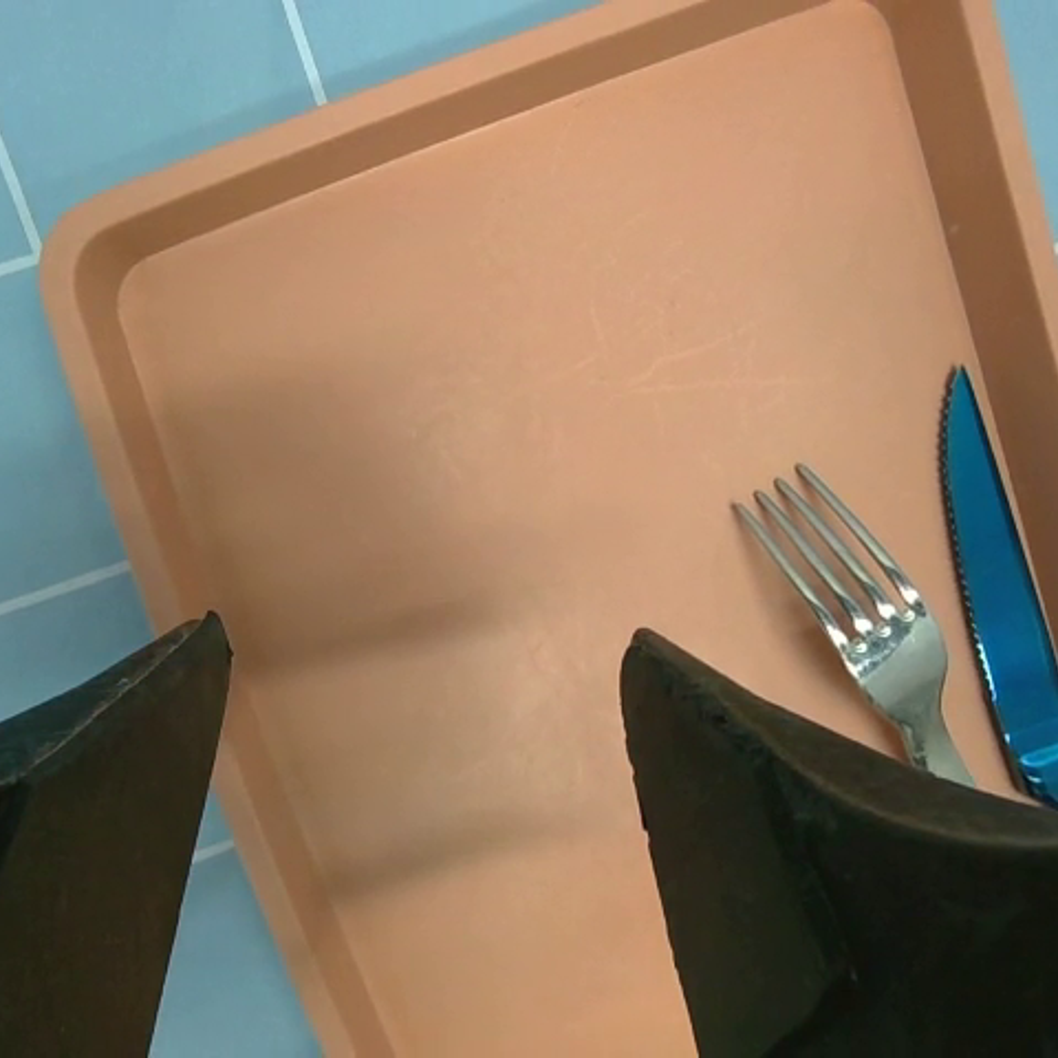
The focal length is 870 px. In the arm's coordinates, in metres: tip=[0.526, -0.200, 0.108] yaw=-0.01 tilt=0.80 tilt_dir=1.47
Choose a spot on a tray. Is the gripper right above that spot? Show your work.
Tray: at (437, 362)
Going straight down, the gripper lands at: (395, 580)
Error right in the picture ≈ 0.011 m
Error up in the picture ≈ 0.058 m
Picture right, in the arm's axes = (cos(yaw), sin(yaw)) = (cos(-0.01), sin(-0.01)) = (1.000, -0.010)
Picture up, in the arm's axes = (-sin(yaw), cos(yaw)) = (0.010, 1.000)
Move = error right × picture right + error up × picture up = 0.011 × (1.000, -0.010) + 0.058 × (0.010, 1.000) = (0.012, 0.058) m
Goal = tip + move = (0.526, -0.200) + (0.012, 0.058) = (0.538, -0.142) m
Length of the move = √(0.012² + 0.058²) = 0.059 m
Lined up (within 0.02 m)? 0.059 ≥ 0.02, so no
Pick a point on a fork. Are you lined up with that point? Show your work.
Fork: at (893, 655)
Going straight down, the gripper lands at: (395, 580)
Error right in the picture ≈ 0.131 m
Error up in the picture ≈ -0.019 m
Picture right, in the arm's axes = (cos(yaw), sin(yaw)) = (cos(-0.01), sin(-0.01)) = (1.000, -0.010)
Picture up, in the arm's axes = (-sin(yaw), cos(yaw)) = (0.010, 1.000)
Move = error right × picture right + error up × picture up = 0.131 × (1.000, -0.010) + (-0.019) × (0.010, 1.000) = (0.131, -0.020) m
Goal = tip + move = (0.526, -0.200) + (0.131, -0.020) = (0.657, -0.220) m
Length of the move = √(0.131² + (-0.020)²) = 0.133 m
Lined up (within 0.02 m)? 0.133 ≥ 0.02, so no
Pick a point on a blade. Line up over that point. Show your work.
Blade: at (1026, 695)
Going straight down, the gripper lands at: (395, 580)
Error right in the picture ≈ 0.172 m
Error up in the picture ≈ -0.031 m
Picture right, in the arm's axes = (cos(yaw), sin(yaw)) = (cos(-0.01), sin(-0.01)) = (1.000, -0.010)
Picture up, in the arm's axes = (-sin(yaw), cos(yaw)) = (0.010, 1.000)
Move = error right × picture right + error up × picture up = 0.172 × (1.000, -0.010) + (-0.031) × (0.010, 1.000) = (0.172, -0.033) m
Goal = tip + move = (0.526, -0.200) + (0.172, -0.033) = (0.698, -0.233) m
Length of the move = √(0.172² + (-0.033)²) = 0.175 m
Already lined up (within 0.02 m)? 0.175 ≥ 0.02, so no
